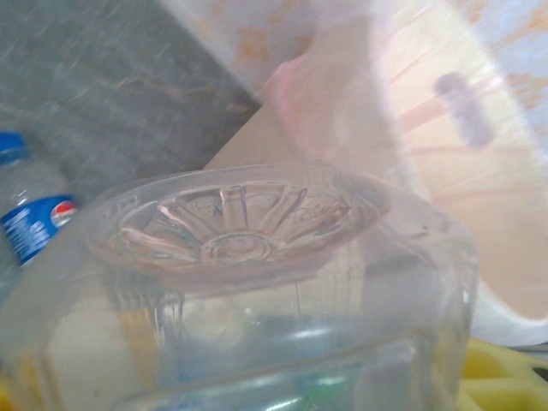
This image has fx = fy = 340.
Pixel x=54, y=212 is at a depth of 0.278 metres.
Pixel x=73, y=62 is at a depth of 0.382 metres.
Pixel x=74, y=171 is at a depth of 0.350 metres.
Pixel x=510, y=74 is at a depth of 0.423 metres.
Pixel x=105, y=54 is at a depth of 0.409 metres.
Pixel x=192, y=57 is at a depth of 0.490 metres.
